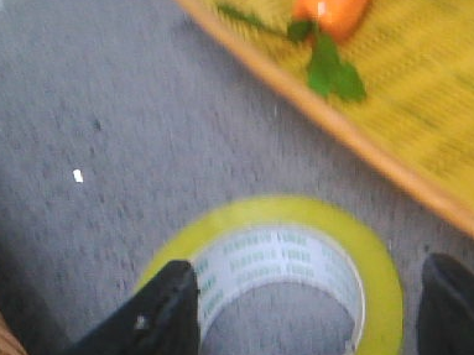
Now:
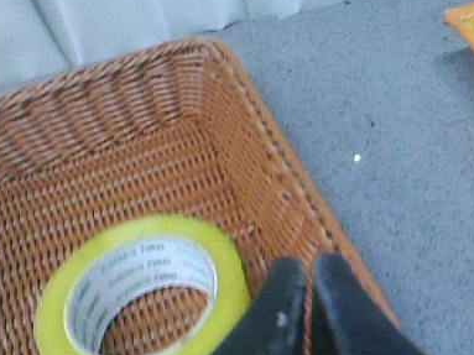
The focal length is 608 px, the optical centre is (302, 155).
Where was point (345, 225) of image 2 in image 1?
[64, 273]
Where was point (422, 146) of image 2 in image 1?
[161, 140]
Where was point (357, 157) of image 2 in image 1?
[78, 175]
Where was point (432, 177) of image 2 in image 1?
[174, 178]
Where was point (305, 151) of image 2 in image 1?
[9, 184]
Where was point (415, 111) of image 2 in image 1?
[150, 98]
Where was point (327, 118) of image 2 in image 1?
[39, 132]
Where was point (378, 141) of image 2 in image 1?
[105, 147]
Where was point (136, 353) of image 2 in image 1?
out of view
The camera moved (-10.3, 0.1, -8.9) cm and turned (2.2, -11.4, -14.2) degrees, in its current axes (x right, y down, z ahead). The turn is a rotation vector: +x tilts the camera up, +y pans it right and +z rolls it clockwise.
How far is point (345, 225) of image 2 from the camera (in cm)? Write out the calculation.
Same point in image 1: (64, 273)
Lens distortion: small
With the camera's turn undone = (64, 273) rotated by (-2.2, 11.4, 14.2) degrees = (170, 245)
Shift in x = 170 - 345 = -175 px
Pixels from centre = 170 - 302 = -132 px
Depth = (focal length * move right - pixels from centre * move ahead) / shift = (608 * (-10.3) - (-132) * (-8.9)) / (-175) = (-6262.4 - 1174.8) / (-175) = -7437.2 / (-175) = 42.5 cm
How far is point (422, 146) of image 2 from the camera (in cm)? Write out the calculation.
Same point in image 1: (161, 140)
Lens distortion: small
With the camera's turn undone = (161, 140) rotated by (-2.2, 11.4, 14.2) degrees = (288, 145)
Shift in x = 288 - 422 = -134 px
Pixels from centre = 288 - 302 = -14 px
Depth = (focal length * move right - pixels from centre * move ahead) / shift = (608 * (-10.3) - (-14) * (-8.9)) / (-134) = (-6262.4 - 124.6) / (-134) = -6387 / (-134) = 47.7 cm
